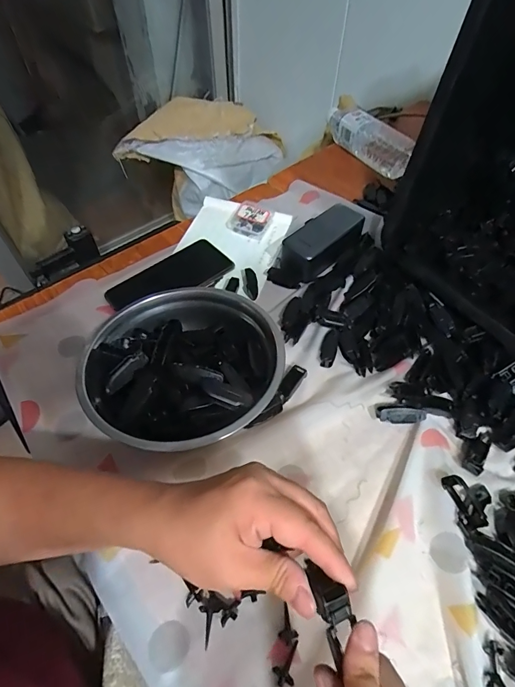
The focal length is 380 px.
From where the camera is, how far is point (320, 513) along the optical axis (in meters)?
0.226

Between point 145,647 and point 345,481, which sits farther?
point 345,481

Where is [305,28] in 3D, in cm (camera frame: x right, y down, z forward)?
(15.1, -97.8, 118.7)

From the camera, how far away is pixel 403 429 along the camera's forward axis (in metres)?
0.409

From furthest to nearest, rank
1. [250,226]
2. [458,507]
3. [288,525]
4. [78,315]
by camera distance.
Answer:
[250,226] > [78,315] > [458,507] > [288,525]

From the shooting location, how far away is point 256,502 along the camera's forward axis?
211mm

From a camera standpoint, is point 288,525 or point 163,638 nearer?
point 288,525

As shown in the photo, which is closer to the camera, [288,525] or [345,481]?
[288,525]

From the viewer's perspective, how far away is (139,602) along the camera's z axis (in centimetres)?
32.2

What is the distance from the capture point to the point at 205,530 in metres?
0.211

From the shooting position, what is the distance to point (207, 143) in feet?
3.578

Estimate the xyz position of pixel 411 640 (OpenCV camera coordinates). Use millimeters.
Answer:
(125, 240, 309)

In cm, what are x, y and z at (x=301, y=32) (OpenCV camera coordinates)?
(13.8, -96.3, 118.2)

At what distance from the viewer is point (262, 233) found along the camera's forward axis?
1.917ft

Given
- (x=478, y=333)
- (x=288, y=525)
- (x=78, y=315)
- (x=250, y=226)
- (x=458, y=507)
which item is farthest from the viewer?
(x=250, y=226)

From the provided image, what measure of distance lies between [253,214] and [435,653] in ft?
1.761

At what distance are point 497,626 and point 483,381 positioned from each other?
223 mm

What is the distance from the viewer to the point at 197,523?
212 millimetres

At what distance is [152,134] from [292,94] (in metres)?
0.620

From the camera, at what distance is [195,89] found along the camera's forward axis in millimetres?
1318

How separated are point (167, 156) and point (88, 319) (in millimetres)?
807

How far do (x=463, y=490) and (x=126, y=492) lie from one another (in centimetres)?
31.1

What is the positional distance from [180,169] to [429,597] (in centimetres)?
117.1
